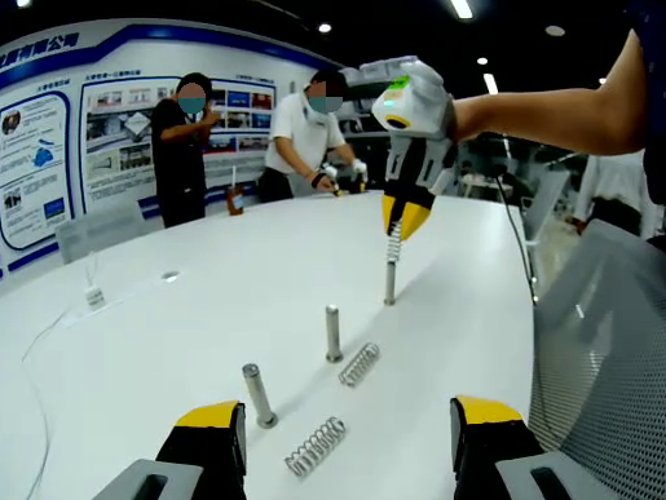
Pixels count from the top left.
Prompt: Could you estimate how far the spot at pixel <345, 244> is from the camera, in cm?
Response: 61.0 centimetres.

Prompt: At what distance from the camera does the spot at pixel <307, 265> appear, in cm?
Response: 50.0 centimetres.

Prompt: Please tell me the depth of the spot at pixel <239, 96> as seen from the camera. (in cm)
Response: 225.9 centimetres.

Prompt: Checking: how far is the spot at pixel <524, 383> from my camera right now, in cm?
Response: 18.9 centimetres.

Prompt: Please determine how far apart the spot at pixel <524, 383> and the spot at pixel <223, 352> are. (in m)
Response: 0.309 metres.

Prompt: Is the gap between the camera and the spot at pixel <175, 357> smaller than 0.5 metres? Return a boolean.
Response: True

